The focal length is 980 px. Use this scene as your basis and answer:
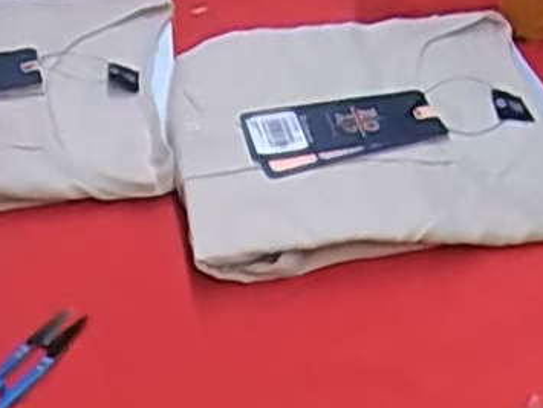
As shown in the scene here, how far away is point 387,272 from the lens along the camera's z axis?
0.560 m

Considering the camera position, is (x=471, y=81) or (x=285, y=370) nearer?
(x=285, y=370)

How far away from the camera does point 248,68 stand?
0.650m

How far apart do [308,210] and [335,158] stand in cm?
4.7

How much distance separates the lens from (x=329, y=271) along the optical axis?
0.568 metres

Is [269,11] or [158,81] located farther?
[269,11]

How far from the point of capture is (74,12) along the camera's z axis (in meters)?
0.729

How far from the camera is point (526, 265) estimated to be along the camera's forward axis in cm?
57.1

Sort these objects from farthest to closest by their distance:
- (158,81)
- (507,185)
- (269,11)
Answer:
(269,11), (158,81), (507,185)

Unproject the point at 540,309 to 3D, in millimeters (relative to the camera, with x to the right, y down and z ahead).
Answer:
(145, 57, 546)

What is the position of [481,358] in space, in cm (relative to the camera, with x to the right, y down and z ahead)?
(10.8, 8.0, 52.1)

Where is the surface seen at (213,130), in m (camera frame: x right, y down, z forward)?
(-0.036, -0.046, 0.610)

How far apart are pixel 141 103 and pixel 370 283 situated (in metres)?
0.211

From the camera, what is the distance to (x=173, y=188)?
23.92 inches

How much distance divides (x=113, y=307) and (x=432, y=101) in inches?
9.60

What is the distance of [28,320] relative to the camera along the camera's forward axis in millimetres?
546

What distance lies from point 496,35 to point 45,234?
0.348m

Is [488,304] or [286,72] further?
[286,72]

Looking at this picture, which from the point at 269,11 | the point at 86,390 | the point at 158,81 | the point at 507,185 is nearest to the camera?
the point at 86,390

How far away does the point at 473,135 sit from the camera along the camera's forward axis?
24.61 inches

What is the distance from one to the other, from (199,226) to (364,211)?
0.313ft

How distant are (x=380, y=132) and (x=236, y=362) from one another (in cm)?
17.7

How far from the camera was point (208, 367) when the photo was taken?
0.524 meters
